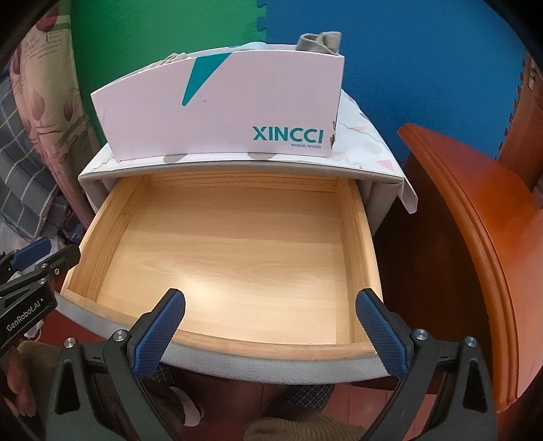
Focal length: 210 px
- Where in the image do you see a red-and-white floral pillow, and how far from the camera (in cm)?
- The camera can't see the red-and-white floral pillow from here.
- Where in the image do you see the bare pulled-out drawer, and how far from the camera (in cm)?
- (217,360), 15.5 centimeters
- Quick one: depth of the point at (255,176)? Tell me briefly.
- It's roughly 36.6 centimeters from the lens.
